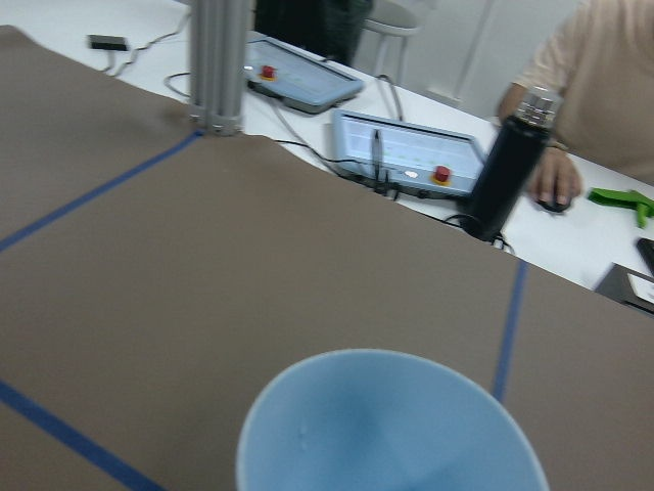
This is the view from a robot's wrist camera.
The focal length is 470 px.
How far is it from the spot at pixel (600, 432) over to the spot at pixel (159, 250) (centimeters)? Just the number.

39.0

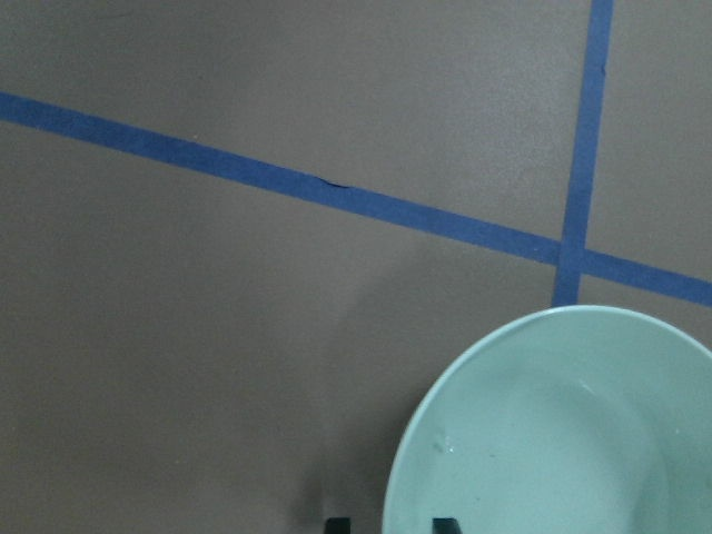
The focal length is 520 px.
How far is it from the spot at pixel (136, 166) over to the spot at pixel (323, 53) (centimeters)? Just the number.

8.1

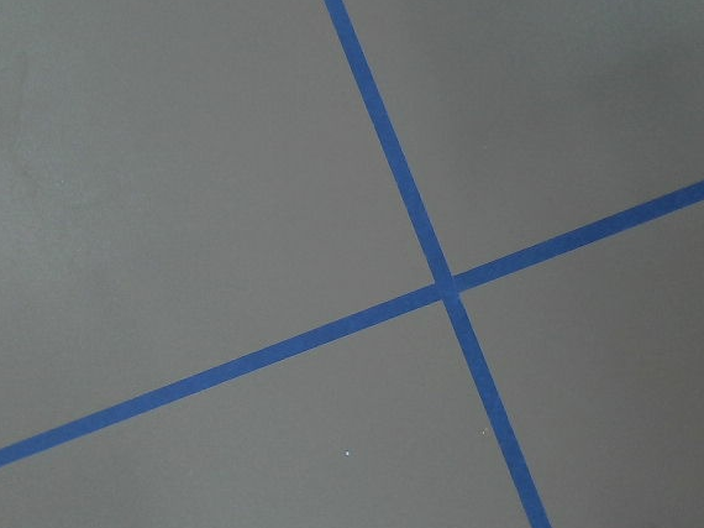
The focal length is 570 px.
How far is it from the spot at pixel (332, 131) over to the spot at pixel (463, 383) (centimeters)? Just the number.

16.4

